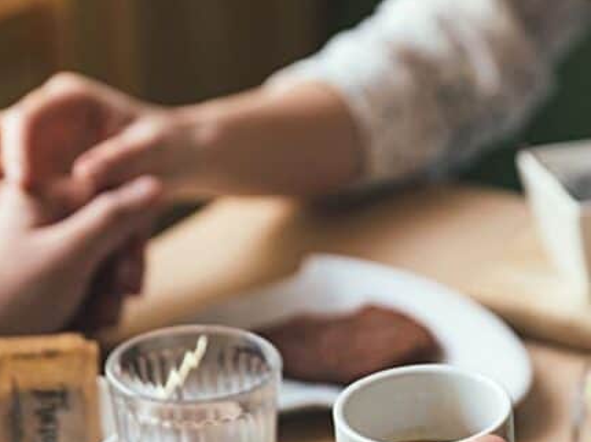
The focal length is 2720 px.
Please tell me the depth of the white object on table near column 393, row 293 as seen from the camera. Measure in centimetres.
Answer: 142 cm.
